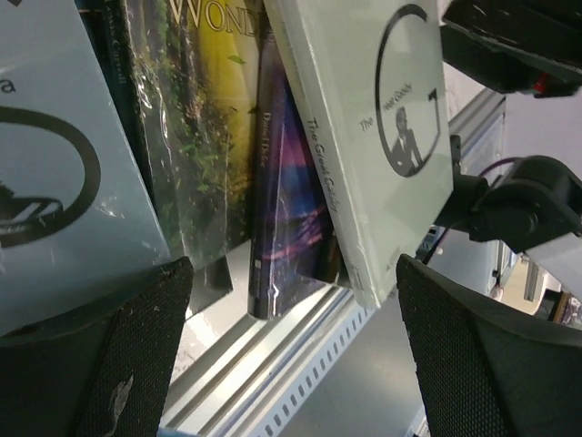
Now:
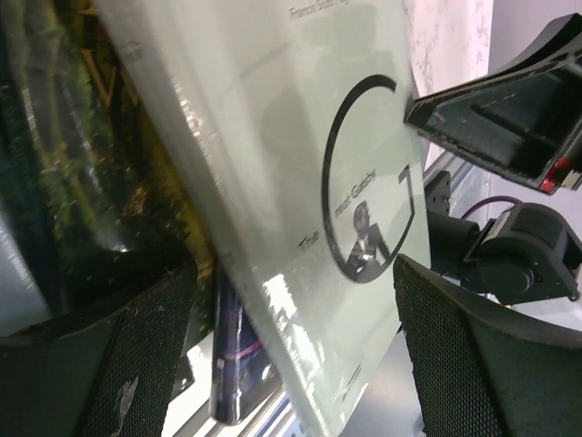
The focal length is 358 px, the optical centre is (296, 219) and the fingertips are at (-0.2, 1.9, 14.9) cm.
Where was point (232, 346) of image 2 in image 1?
[268, 247]
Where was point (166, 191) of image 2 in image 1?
[217, 104]
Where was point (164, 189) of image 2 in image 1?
[215, 102]
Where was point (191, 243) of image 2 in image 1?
[234, 154]
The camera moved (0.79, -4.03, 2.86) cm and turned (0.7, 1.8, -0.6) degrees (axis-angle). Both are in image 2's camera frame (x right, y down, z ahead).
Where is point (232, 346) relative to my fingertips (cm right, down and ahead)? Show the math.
Same point in image 1: (268, 247)
Lens distortion: small
Corrected for the turn = (268, 247) rotated by (-0.7, -1.8, 0.6) degrees = (256, 251)
Disparity in y = 251 - 346 = -95 px
Pixels from centre = 251 - 219 = 32 px
Depth = (focal length · move down - pixels from centre · move ahead) / disparity = (358 · (-4.03) - 32 · 2.86) / (-95) = (-1442.74 - 91.52) / (-95) = -1534.26 / (-95) = 16.2 cm
Right of the camera = (x - centre x) · depth / focal length = (232 - 296) · 16.2 / 358 = -2.9 cm
Down from the camera = (y - centre y) · depth / focal length = (346 - 219) · 16.2 / 358 = 5.7 cm
Offset = (right, down, depth) - fingertips = (-2.9, 5.7, 16.2) - (-0.2, 1.9, 14.9) = (-2.7, 3.8, 1.3) cm
Between the fingers? no
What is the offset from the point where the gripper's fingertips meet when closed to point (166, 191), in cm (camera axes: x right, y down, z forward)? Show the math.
Same point in image 1: (217, 104)
Lens distortion: small
Corrected for the turn = (217, 104) rotated by (-0.7, -1.8, 0.6) degrees = (207, 107)
Disparity in y = 107 - 191 = -84 px
Pixels from centre = 107 - 219 = -112 px
Depth = (focal length · move down - pixels from centre · move ahead) / disparity = (358 · (-4.03) - (-112) · 2.86) / (-84) = (-1442.74 - (-320.32)) / (-84) = -1122.42 / (-84) = 13.4 cm
Right of the camera = (x - centre x) · depth / focal length = (166 - 296) · 13.4 / 358 = -4.9 cm
Down from the camera = (y - centre y) · depth / focal length = (191 - 219) · 13.4 / 358 = -1.0 cm
Offset = (right, down, depth) - fingertips = (-4.9, -1.0, 13.4) - (-0.2, 1.9, 14.9) = (-4.7, -2.9, -1.5) cm
Between the fingers? no
